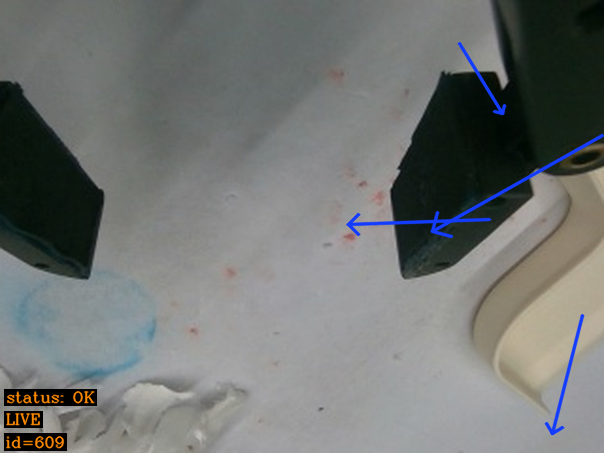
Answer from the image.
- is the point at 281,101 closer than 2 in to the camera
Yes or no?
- no
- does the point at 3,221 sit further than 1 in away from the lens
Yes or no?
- yes
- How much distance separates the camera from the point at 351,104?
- 5.1 in
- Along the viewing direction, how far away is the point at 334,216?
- 5.8 in
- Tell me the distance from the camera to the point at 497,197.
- 2.9 in
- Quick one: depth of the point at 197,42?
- 4.2 in
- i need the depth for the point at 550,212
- 7.1 in
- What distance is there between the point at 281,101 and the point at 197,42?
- 1.1 in
